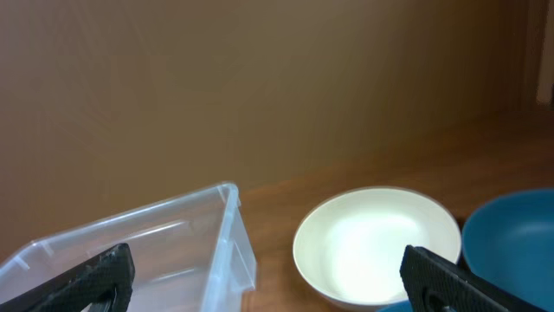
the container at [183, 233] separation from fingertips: 39 cm
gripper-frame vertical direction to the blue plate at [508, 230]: down
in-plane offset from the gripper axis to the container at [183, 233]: 15 cm left / 23 cm down
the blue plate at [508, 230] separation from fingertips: 38 cm
